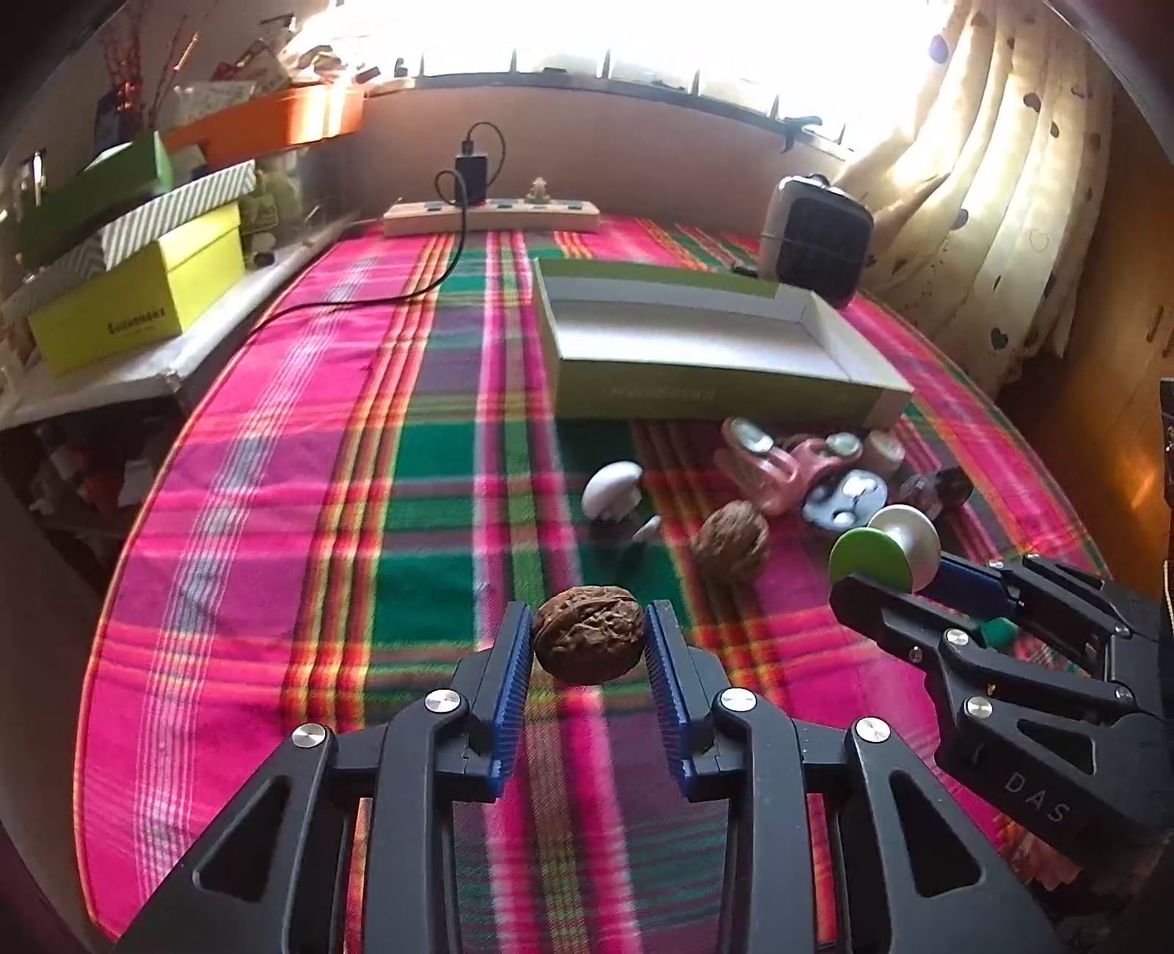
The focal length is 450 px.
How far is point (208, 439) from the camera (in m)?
0.183
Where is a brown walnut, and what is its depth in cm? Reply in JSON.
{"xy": [588, 643], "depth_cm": 10.4}
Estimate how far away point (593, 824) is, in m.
0.106
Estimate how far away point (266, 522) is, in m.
0.157
